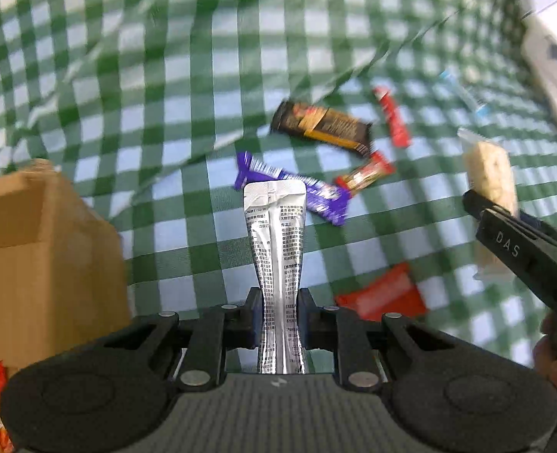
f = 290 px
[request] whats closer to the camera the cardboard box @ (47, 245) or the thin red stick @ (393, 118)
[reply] Looking at the cardboard box @ (47, 245) and the thin red stick @ (393, 118), the camera sits closer to the cardboard box.
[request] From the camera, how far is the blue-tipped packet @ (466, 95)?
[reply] From where the picture was taken, the blue-tipped packet @ (466, 95) is about 343 mm away.
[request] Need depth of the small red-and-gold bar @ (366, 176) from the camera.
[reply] From the lens, the small red-and-gold bar @ (366, 176) is about 282 mm away.
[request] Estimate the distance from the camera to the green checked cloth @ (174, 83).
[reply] The photo places the green checked cloth @ (174, 83) at a depth of 295 mm.
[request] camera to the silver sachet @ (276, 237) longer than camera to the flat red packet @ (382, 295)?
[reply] no
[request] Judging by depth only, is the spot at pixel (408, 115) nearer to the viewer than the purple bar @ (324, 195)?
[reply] no
